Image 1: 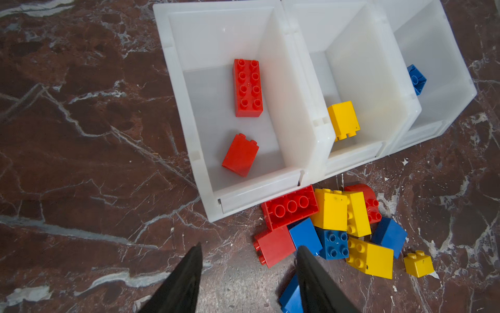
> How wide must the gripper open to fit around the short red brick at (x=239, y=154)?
About 3.2 cm.
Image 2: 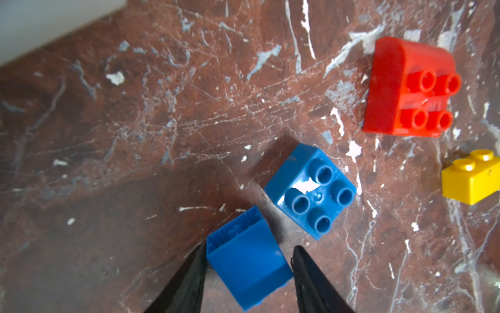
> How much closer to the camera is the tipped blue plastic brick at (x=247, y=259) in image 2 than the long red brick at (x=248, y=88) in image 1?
13.2 cm.
